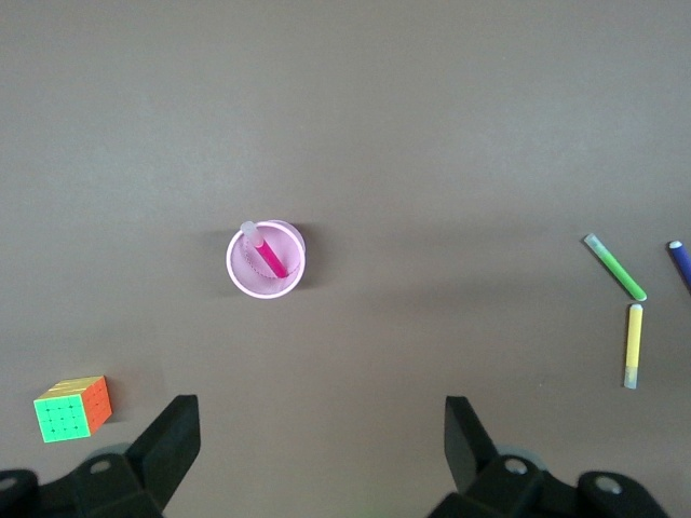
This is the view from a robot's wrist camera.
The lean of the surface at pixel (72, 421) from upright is 89 degrees.
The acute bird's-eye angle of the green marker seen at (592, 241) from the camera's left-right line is 46 degrees.
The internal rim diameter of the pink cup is 3.3 inches.
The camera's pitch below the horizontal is 82 degrees.
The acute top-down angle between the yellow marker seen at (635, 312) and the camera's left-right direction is 88 degrees.
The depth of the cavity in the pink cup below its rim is 3.5 inches.
